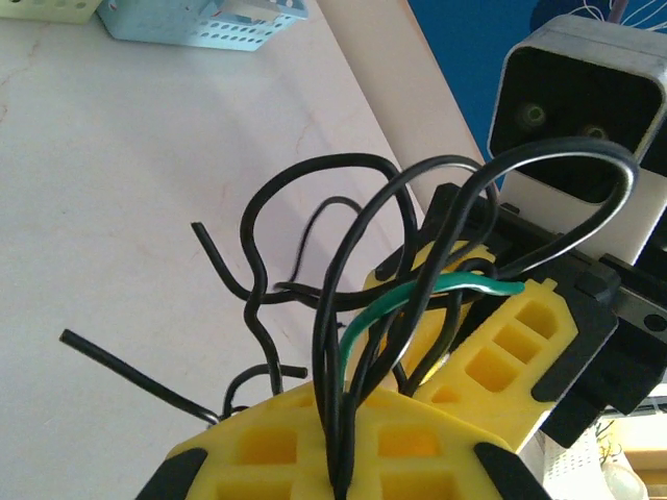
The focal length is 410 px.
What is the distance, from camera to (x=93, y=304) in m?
0.251

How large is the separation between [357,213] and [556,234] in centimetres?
40.5

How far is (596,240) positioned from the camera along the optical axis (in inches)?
5.72

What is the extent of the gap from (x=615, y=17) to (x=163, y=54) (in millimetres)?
579

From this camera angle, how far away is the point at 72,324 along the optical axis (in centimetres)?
23.9

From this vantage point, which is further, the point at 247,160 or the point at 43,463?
the point at 247,160

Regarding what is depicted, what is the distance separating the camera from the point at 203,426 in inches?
10.94

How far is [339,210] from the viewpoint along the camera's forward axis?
0.509 m

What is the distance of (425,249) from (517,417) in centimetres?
5.8

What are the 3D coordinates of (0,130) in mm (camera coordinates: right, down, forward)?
(-202, -72, 246)

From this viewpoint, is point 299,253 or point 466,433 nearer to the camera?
point 466,433

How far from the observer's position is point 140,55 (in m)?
0.351

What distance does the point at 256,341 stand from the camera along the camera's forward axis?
1.108ft

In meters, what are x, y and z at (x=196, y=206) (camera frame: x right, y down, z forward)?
(-0.114, -0.036, 0.340)

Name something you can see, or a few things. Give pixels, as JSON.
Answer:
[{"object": "green wire", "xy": [474, 282]}]

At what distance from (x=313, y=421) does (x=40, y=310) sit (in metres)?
0.225

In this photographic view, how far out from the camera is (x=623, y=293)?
0.134m

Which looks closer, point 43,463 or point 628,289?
point 628,289
